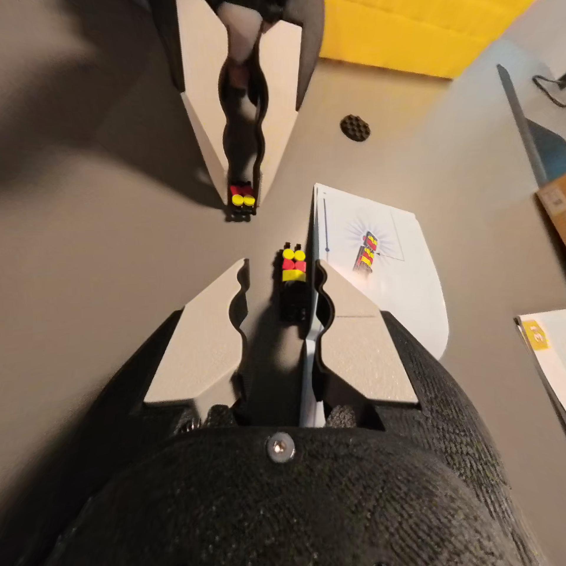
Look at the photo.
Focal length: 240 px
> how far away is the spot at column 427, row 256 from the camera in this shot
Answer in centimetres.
19.9 cm
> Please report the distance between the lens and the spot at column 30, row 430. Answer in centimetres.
10.4 cm
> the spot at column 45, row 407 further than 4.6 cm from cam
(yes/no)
yes
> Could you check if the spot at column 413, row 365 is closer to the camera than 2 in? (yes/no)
no
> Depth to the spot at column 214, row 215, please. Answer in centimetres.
16.6 cm
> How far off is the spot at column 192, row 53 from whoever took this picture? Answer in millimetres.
127 mm
